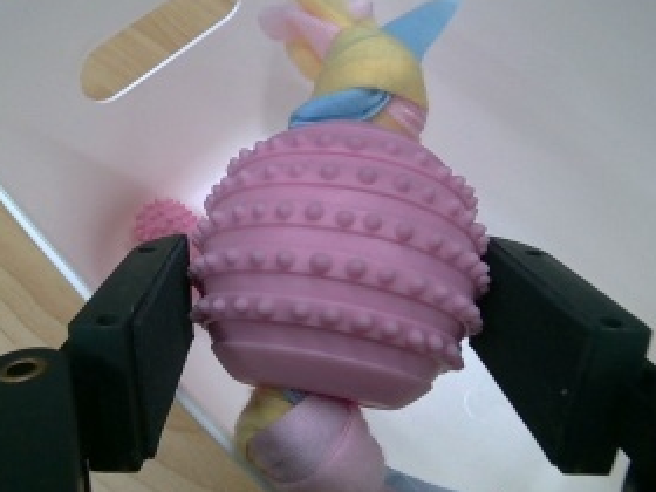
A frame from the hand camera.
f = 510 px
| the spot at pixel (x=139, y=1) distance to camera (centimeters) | 18.1 |
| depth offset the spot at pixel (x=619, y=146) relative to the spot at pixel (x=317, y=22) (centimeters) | 10.4 |
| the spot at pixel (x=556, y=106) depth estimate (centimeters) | 21.1 |
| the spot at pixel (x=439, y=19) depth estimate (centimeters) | 10.5 |
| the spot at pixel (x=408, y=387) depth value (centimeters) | 7.6 |
